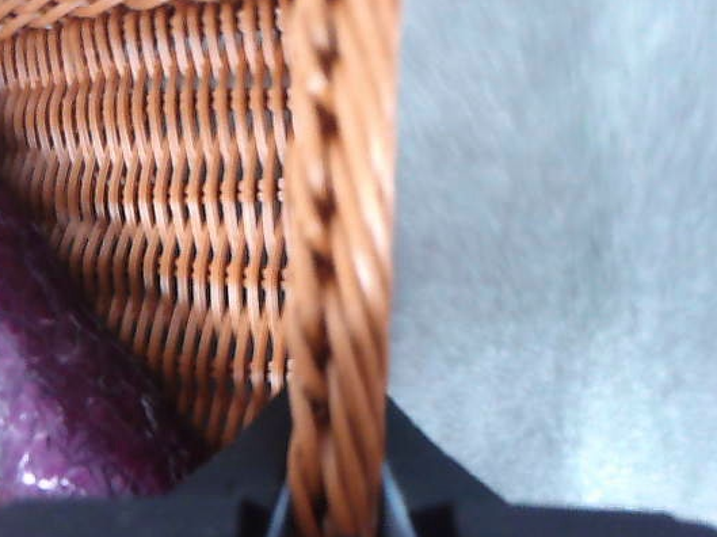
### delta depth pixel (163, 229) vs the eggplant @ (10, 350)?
by 3.7 cm

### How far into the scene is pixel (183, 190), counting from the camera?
Approximately 18.1 cm.

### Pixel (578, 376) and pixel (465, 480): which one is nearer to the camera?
Pixel (465, 480), by the look of it.

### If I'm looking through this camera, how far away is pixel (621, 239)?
I'd say 15.5 cm.

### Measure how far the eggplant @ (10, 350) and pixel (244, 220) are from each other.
Roughly 6.8 cm in a straight line.

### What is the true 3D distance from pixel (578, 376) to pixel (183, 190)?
Approximately 12.2 cm.

